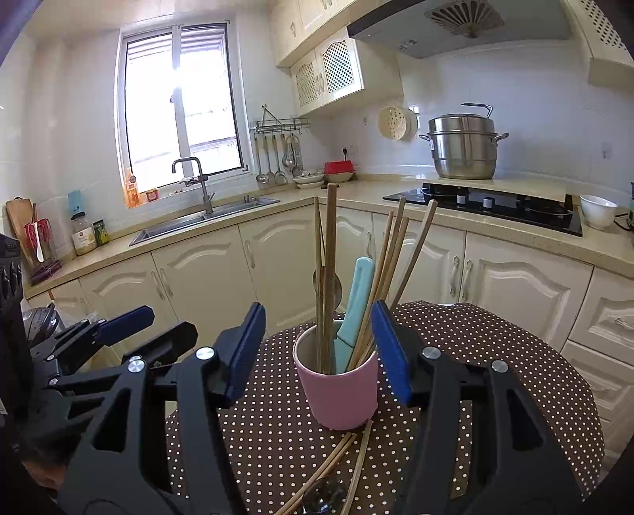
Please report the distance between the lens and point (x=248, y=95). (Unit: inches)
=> 55.0in.
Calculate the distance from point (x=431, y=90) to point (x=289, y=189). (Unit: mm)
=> 1111mm.
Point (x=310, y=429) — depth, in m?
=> 0.213m.
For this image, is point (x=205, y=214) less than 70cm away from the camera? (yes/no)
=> No.
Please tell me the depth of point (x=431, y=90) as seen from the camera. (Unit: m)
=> 0.945m.
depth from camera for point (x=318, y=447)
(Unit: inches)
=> 7.5in.
